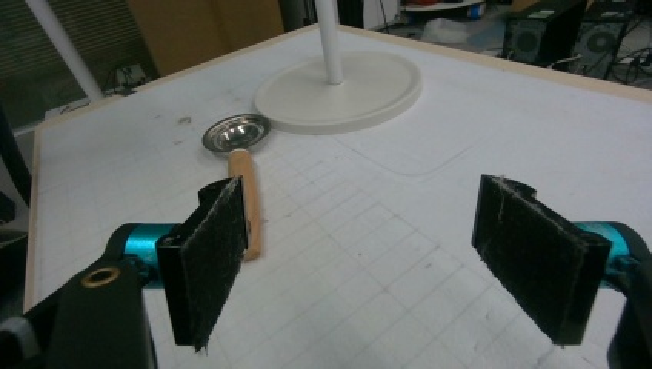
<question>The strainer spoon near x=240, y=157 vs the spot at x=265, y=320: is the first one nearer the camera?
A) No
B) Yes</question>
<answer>A) No</answer>
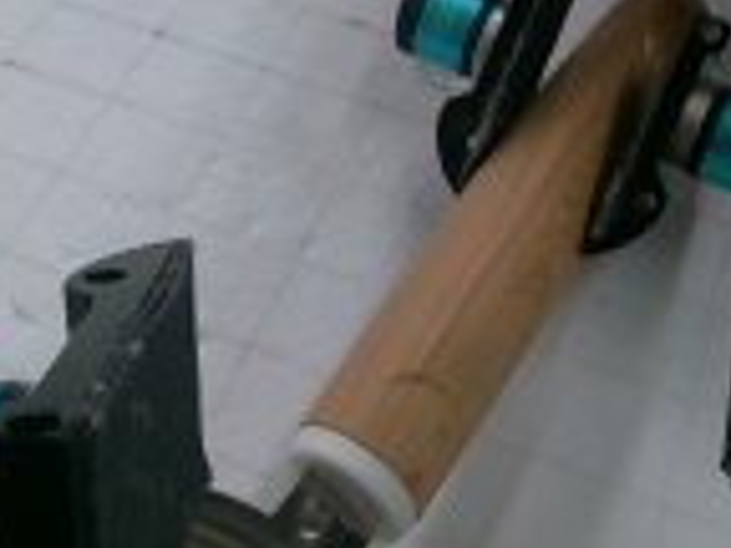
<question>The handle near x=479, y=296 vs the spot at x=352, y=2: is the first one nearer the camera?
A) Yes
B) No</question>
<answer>A) Yes</answer>
